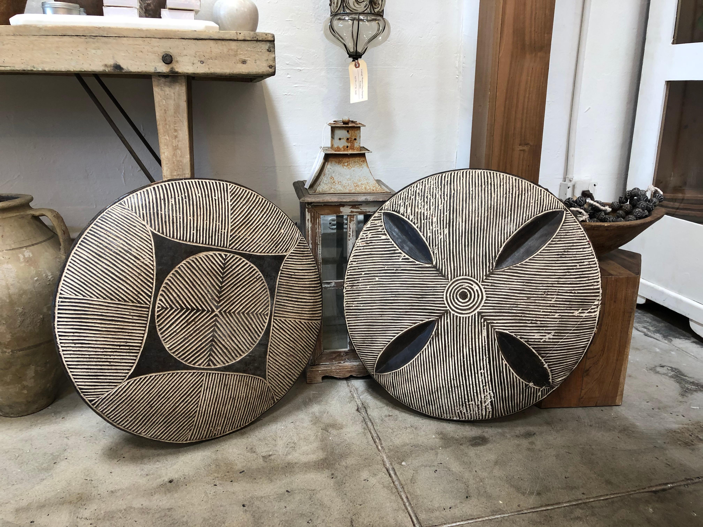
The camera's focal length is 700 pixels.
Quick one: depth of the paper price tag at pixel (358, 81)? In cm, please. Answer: 208.0 centimeters from the camera.
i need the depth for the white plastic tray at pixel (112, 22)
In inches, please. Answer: About 65.7 inches from the camera.
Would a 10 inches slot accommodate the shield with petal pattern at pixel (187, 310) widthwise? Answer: No
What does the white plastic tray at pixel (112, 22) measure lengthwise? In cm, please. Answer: I'd put the white plastic tray at pixel (112, 22) at 49.3 centimeters.
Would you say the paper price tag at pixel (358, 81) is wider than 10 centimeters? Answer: No
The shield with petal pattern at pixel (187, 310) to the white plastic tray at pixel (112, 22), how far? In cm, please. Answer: About 70.5 centimeters apart.
